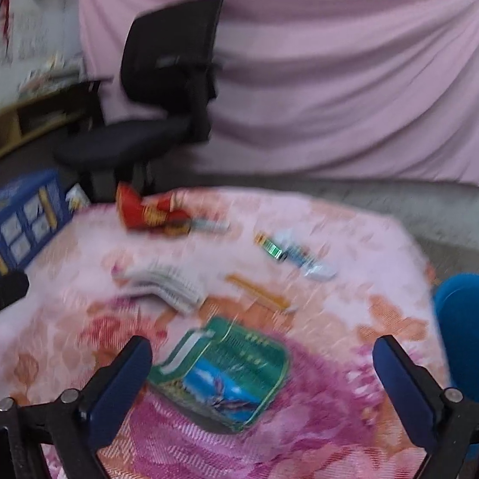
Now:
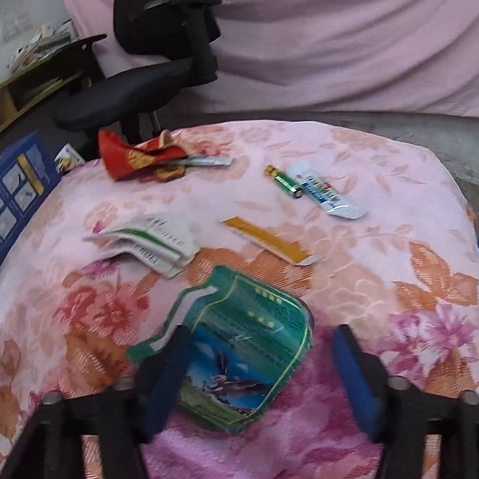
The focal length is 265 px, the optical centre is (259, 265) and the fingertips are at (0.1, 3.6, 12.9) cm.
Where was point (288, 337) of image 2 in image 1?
[272, 370]
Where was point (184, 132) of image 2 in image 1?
[186, 195]
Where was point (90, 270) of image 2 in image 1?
[112, 303]
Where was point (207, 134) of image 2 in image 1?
[207, 200]
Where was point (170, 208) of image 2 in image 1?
[179, 261]
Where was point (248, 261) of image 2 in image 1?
[245, 308]
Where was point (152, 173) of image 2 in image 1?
[161, 228]
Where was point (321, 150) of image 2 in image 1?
[301, 221]
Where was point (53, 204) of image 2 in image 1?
[68, 241]
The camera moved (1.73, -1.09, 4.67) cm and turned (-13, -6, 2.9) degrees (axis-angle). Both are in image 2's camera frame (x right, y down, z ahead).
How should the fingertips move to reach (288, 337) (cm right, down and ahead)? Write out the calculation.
Same point in image 1: (272, 370)
Lens distortion: too large to triangulate
Depth ≈ 11.2 cm
Right of the camera ≈ 1.3 cm
Down from the camera ≈ 3.2 cm
From the fingertips = (right, down, depth) - fingertips = (1.3, 3.2, 11.2) - (0.1, 3.6, 12.9) = (1.2, -0.4, -1.7) cm
Between the fingers? yes
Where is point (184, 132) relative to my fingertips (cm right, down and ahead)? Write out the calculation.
Same point in image 1: (186, 195)
Lens distortion: too large to triangulate
Depth ≈ 26.8 cm
Right of the camera ≈ -8.5 cm
Down from the camera ≈ -15.2 cm
From the fingertips = (right, down, depth) - fingertips = (-8.5, -15.2, 26.8) - (0.1, 3.6, 12.9) = (-8.6, -18.8, 13.9) cm
Between the fingers? no
